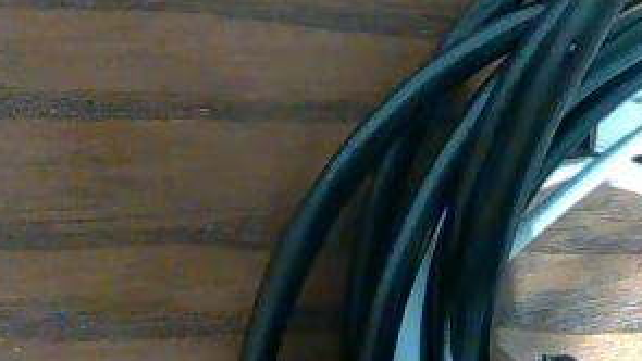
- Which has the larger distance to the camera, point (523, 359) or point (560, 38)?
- Point (523, 359)
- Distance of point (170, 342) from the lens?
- Approx. 4 in
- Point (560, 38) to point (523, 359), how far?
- Approx. 2 in
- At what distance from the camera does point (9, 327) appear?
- Approx. 3 in
